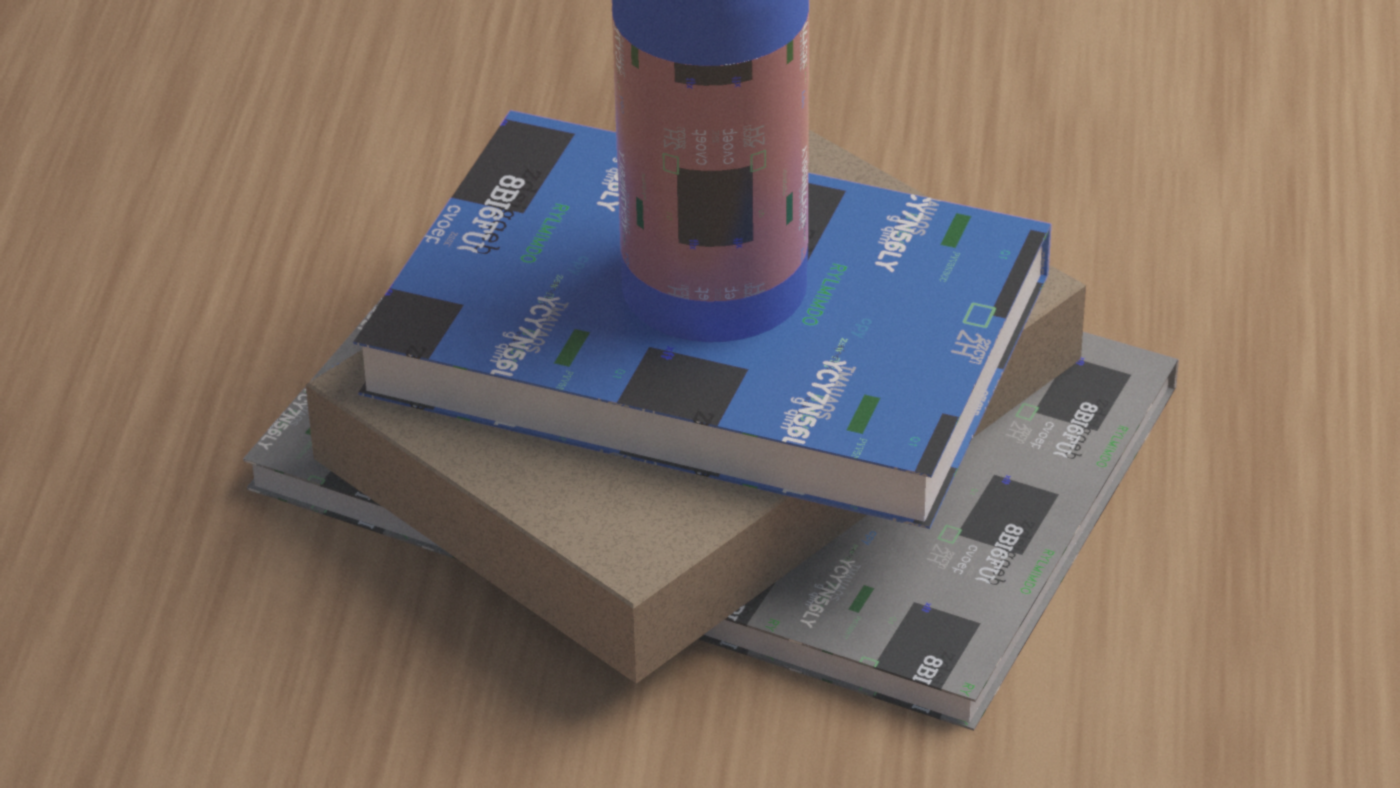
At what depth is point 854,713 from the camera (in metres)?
1.000

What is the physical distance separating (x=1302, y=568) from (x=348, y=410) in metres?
0.276

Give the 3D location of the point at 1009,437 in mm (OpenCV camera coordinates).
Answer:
(91, 13, 1068)

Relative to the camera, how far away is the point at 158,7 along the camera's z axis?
126.3 centimetres

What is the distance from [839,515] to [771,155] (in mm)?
110

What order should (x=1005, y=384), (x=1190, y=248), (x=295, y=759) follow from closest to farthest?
1. (x=295, y=759)
2. (x=1005, y=384)
3. (x=1190, y=248)

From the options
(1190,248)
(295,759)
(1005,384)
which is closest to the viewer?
(295,759)

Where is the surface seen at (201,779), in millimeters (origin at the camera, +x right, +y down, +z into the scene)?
(-135, 104, 985)

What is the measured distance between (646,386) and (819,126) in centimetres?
22.0

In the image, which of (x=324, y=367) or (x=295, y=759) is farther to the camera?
(x=324, y=367)

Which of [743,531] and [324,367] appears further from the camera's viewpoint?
[324,367]

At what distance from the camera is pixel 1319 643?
1018mm

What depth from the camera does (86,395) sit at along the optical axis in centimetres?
110.7

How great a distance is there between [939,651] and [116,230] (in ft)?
1.075

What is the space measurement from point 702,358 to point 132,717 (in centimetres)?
18.7

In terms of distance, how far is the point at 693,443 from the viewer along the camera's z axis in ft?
3.304

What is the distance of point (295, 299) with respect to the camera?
114.0 centimetres

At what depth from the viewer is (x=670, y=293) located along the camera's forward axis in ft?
3.335

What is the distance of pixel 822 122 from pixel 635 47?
0.244 metres

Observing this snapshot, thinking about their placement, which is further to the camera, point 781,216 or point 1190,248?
point 1190,248

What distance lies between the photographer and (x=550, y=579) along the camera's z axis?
3.274 feet

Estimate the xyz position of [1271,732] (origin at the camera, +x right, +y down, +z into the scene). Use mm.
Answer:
(156, 92, 993)

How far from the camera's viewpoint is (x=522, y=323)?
103.2 centimetres
